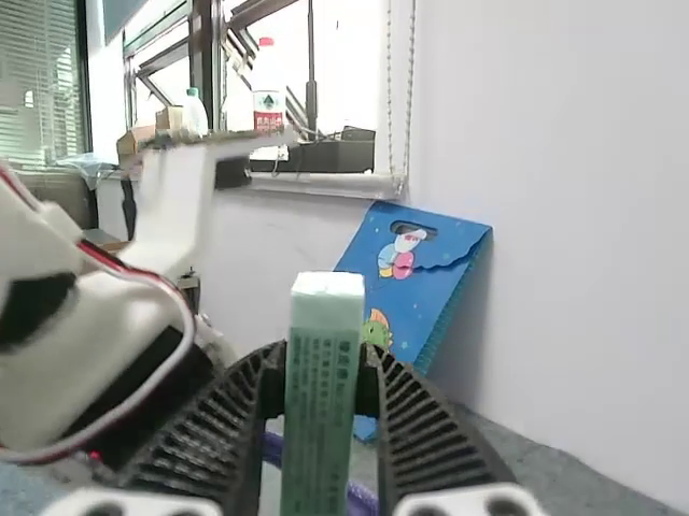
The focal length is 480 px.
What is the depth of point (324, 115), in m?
0.876
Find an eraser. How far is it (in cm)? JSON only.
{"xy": [322, 321], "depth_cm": 11.0}
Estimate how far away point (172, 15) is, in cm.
152.3
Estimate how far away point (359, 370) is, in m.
0.116
